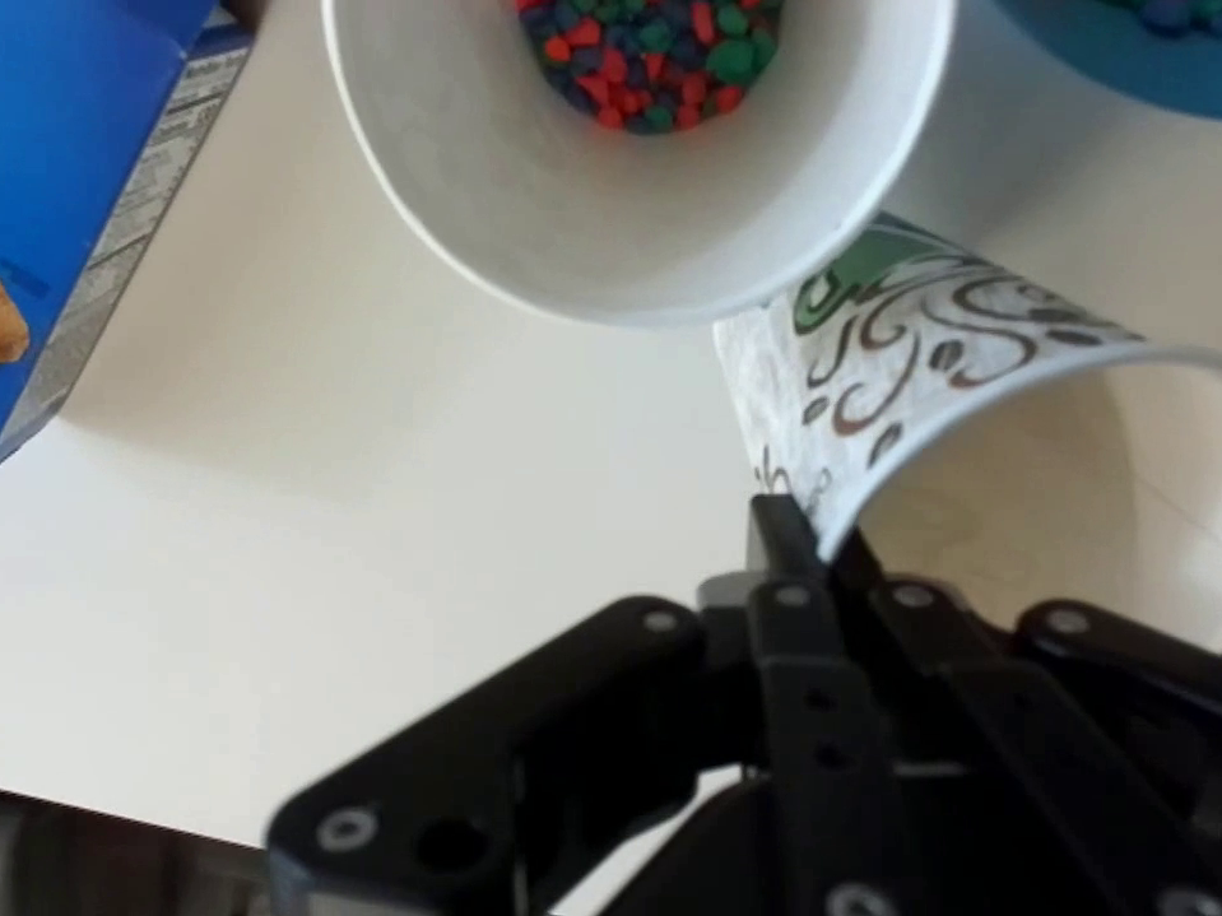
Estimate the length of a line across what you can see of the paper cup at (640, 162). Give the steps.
Physical span ≈ 8.0 cm
Endpoints: (371, 162), (904, 162)
Apparent span = 904 − 371 = 533 px
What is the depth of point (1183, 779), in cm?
10.6
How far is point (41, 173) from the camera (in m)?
0.217
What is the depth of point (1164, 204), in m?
0.248
